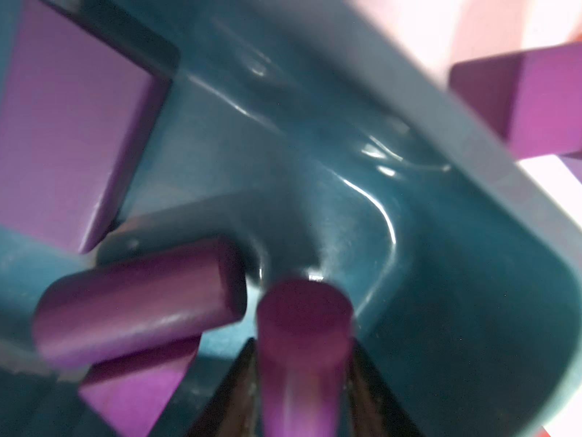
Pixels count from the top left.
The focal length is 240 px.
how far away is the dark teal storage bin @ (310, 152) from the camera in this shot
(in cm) 9.2
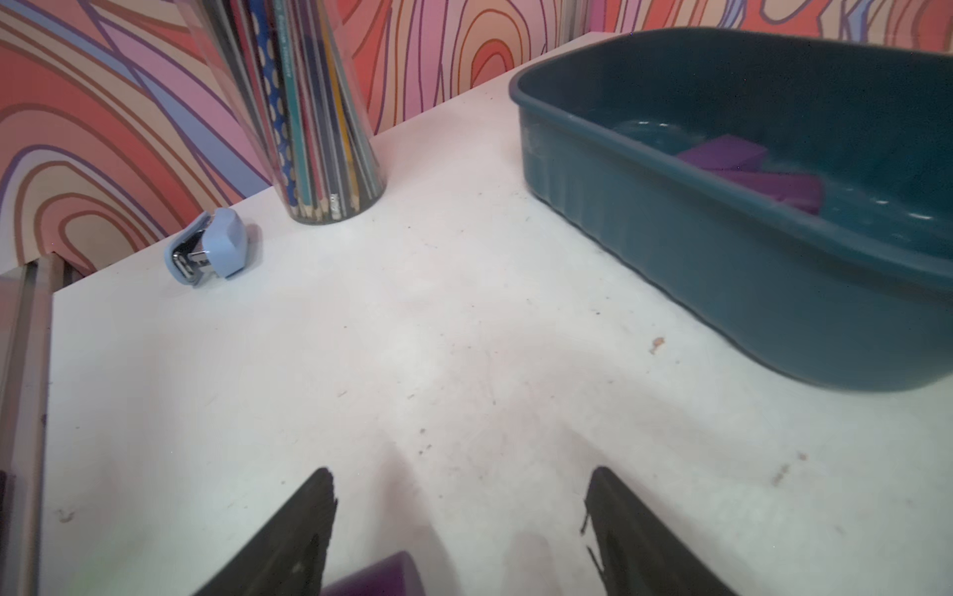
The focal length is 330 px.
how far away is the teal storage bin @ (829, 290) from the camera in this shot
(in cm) 10.3
